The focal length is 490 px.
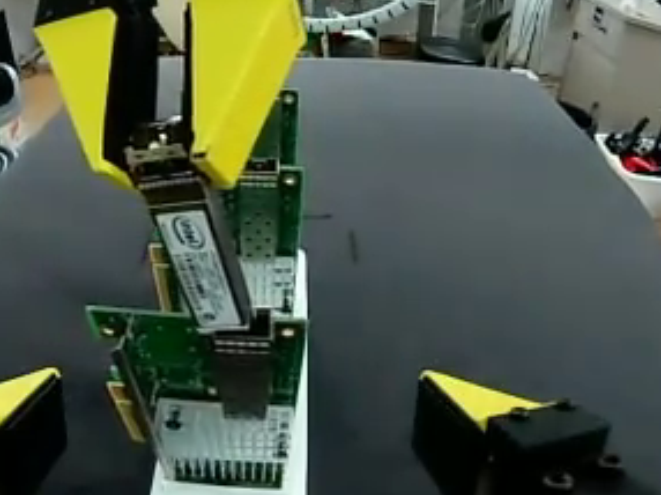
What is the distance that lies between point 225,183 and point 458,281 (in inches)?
11.90

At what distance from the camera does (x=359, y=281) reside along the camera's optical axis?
1.184ft

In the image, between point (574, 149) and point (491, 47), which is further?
point (491, 47)

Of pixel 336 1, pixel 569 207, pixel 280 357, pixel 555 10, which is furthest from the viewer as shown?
pixel 336 1

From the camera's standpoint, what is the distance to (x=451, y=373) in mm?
305

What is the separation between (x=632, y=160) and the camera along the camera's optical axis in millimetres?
1666

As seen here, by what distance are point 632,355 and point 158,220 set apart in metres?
0.366

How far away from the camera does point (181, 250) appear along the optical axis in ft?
0.336

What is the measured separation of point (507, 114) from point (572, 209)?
0.651 feet

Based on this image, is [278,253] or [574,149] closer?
[278,253]

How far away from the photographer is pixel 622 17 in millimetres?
1483

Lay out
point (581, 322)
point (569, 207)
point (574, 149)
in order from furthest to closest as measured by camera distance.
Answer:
point (574, 149) > point (569, 207) > point (581, 322)

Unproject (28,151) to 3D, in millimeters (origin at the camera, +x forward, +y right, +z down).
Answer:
(456, -331, -103)

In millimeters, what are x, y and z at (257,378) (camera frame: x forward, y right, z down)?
(134, -20, 37)

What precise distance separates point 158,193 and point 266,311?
0.158 feet

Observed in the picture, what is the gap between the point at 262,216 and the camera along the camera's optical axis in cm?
20.0

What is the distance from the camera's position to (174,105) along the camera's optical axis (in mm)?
550

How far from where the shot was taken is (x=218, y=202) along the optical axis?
0.099 metres

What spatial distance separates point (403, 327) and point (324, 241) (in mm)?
100

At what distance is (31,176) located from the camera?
0.422m

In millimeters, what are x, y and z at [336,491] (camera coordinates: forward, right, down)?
(242, 8, 132)

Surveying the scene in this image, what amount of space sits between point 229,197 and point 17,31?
3155 millimetres

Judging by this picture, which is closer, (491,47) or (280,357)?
(280,357)
